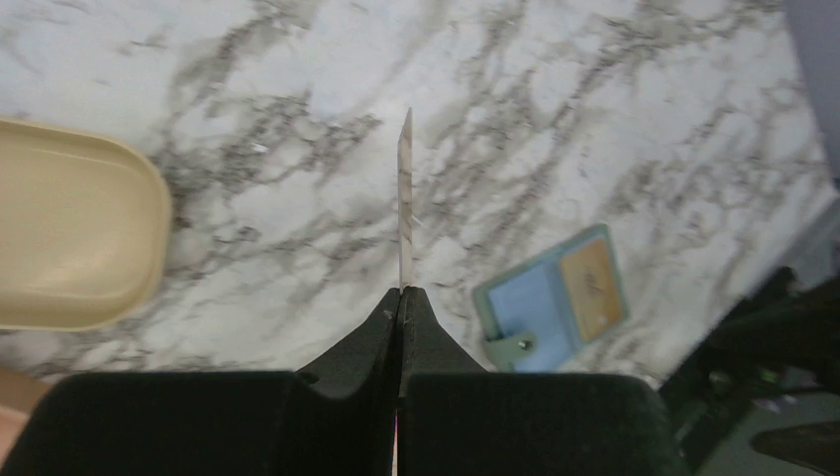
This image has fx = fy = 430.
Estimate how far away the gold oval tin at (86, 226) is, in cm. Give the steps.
Physical size: about 11.3 cm
Edges: (86, 133), (86, 329)
Apparent size = 329 - 133 = 196 px
Distance = focal length * physical size / apparent size = 430 * 11.3 / 196 = 24.8 cm
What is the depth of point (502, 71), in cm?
36.7
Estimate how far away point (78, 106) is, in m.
0.249
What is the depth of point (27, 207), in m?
0.238
